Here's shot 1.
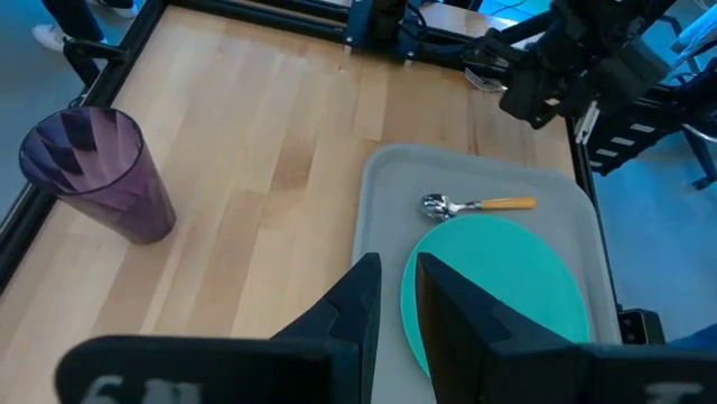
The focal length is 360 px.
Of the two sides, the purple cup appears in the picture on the left.
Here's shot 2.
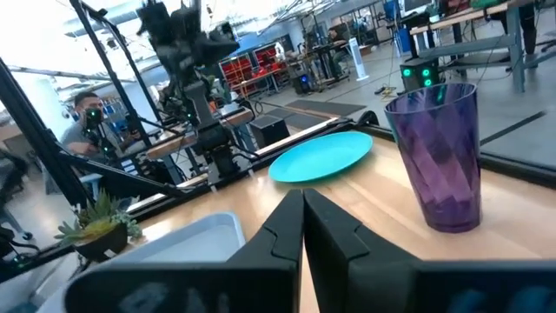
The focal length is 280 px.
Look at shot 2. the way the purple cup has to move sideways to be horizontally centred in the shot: left.
